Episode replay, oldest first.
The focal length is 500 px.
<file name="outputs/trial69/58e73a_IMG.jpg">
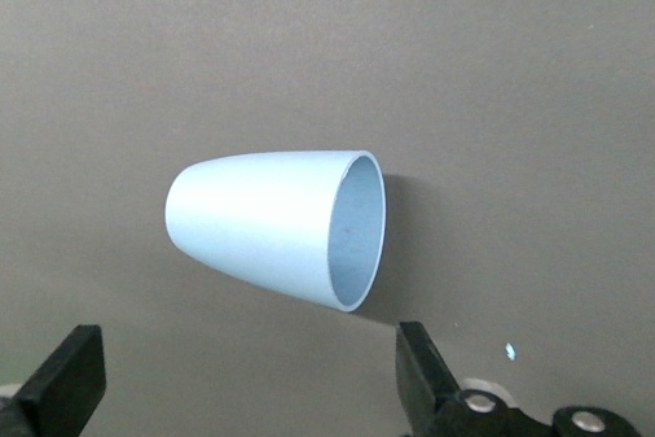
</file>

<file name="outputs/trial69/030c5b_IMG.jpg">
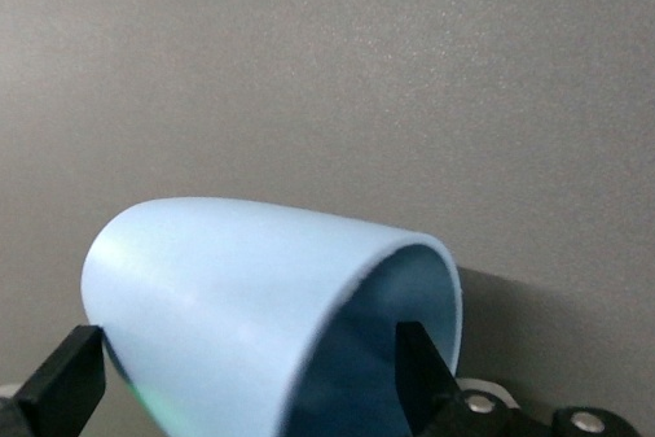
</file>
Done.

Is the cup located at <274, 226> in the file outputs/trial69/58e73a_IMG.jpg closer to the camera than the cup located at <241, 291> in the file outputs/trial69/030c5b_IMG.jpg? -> No
